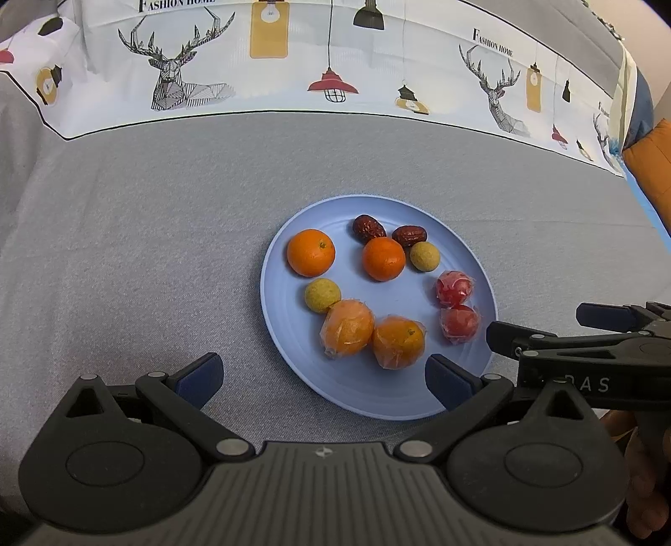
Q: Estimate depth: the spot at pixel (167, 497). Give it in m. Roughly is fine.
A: The range from the camera to the spot at pixel (167, 497) is 0.04 m.
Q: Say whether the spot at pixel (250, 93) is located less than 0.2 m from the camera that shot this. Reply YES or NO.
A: NO.
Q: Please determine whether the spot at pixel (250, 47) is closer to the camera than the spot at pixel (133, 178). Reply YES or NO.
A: NO.
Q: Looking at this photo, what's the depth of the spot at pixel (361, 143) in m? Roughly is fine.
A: Relative to the camera, the spot at pixel (361, 143) sits at a depth of 0.37 m.
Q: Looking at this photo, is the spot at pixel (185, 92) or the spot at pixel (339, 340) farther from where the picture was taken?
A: Out of the spot at pixel (185, 92) and the spot at pixel (339, 340), the one further from the camera is the spot at pixel (185, 92).
